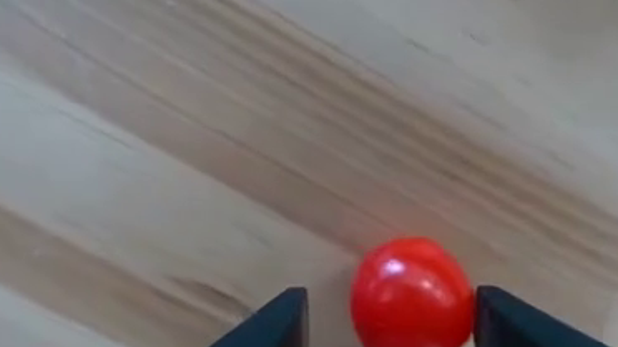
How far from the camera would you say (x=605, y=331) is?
0.377 ft

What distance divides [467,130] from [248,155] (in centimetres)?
4.5

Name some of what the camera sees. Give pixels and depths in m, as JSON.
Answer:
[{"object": "small red tomato", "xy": [412, 304], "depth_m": 0.099}]

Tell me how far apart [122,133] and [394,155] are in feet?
0.182

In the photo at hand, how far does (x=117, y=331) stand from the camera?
12.0 centimetres

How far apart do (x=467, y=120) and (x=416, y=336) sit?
44 millimetres

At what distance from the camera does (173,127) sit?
0.368ft

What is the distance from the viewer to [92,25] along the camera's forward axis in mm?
110

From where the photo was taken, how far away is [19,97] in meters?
0.113

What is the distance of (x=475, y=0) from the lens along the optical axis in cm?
10.6

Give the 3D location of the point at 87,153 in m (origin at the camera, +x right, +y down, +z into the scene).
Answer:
(-0.045, -0.004, 0.114)

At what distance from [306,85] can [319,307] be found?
48 millimetres

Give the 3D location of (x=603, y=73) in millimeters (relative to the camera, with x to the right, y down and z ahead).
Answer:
(59, -20, 106)

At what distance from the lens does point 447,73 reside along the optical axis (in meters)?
0.108

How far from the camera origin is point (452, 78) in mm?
108
